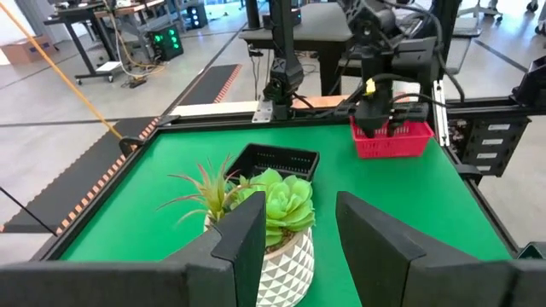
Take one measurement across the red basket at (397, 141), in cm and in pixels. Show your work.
Physical size ≈ 14.8 cm
Edges: (353, 137), (427, 142)
Size in pixels = √((427 - 353)² + (142 - 137)²) = 74 px
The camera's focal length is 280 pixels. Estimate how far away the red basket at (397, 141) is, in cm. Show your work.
Depth = focal length · physical size / size in pixels = 280 · 14.8 / 74 = 56.0 cm
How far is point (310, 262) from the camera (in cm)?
36.3
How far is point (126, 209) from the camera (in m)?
0.563
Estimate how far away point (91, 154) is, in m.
2.412
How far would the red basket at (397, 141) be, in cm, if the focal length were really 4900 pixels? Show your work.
Depth = focal length · physical size / size in pixels = 4900 · 14.8 / 74 = 980.0 cm
